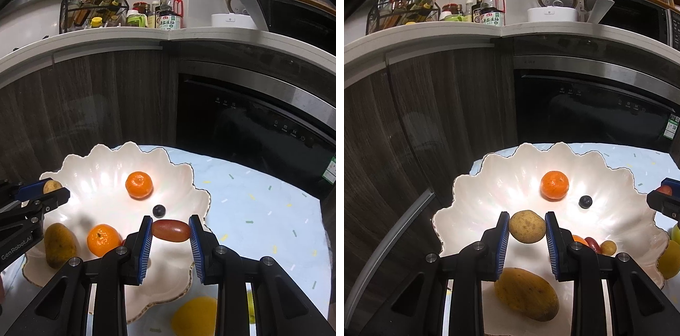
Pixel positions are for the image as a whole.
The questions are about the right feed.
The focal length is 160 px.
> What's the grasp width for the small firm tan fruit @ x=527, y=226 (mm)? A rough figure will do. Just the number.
26
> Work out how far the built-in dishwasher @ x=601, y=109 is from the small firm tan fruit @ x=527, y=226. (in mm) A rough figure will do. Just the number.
469
